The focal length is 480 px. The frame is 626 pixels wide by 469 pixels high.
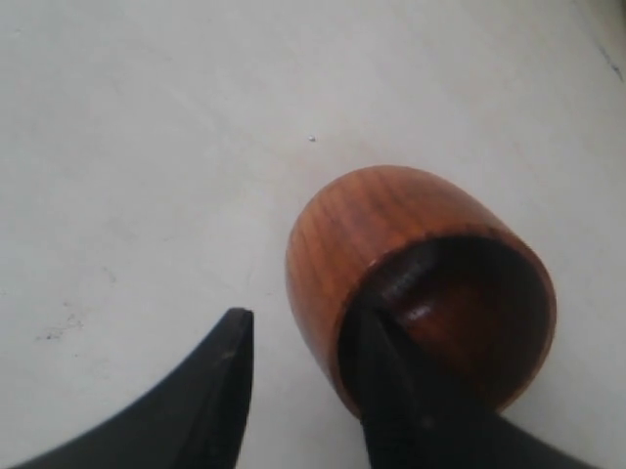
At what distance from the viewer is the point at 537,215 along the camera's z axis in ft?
0.702

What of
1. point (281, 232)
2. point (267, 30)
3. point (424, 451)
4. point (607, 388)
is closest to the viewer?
point (424, 451)

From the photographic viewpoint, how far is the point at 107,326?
0.193 m

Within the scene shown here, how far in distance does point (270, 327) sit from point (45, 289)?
3.48 inches

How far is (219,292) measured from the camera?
0.649 ft

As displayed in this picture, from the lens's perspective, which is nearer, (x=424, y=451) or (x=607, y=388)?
(x=424, y=451)

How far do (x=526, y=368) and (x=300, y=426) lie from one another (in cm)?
11.8

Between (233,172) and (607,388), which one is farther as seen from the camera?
(607,388)

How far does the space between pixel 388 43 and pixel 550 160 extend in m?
0.088

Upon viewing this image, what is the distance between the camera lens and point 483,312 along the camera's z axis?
0.167m

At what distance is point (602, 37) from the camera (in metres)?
0.195

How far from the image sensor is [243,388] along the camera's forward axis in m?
0.102

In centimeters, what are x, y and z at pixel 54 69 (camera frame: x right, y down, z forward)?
(-8.6, -4.8, 16.3)

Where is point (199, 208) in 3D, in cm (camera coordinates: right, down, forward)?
(-4.3, -0.2, 18.6)

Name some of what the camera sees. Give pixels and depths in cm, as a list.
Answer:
- wooden cup [391,225]: 12.8 cm

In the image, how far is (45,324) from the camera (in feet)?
0.619

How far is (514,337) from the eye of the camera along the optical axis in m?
0.151

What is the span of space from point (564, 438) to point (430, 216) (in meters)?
0.202
